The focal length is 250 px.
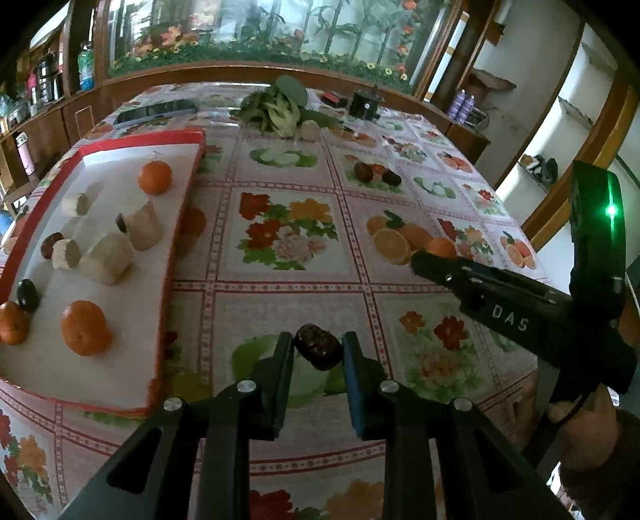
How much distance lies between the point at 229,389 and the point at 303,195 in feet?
0.688

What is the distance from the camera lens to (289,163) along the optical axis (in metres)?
0.273

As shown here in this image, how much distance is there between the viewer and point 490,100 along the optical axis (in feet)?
3.378

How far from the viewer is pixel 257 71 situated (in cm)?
83.5

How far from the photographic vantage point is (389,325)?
18.1 centimetres

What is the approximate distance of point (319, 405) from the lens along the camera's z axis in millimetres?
137

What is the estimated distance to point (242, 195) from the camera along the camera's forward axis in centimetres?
22.4

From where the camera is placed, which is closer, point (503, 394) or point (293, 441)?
point (293, 441)

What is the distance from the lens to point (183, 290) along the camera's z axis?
0.515 feet

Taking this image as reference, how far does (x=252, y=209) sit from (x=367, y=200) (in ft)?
0.426

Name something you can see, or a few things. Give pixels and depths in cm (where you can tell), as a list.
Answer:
- flower-patterned tabletop (288, 304): 17.2 cm
- red-rimmed tray (182, 224)
- dark brown wrinkled fruit (319, 346): 11.2 cm

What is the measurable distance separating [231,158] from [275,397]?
27.1 cm

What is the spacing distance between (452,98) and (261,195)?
1.619 metres

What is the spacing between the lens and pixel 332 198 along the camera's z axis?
25.2cm

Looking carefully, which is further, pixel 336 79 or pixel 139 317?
pixel 336 79

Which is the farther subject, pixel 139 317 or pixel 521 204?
pixel 521 204

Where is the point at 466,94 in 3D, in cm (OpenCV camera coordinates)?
(89.2, -107.4, 95.0)

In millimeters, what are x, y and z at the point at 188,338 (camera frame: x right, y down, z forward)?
(-82, 40, 140)
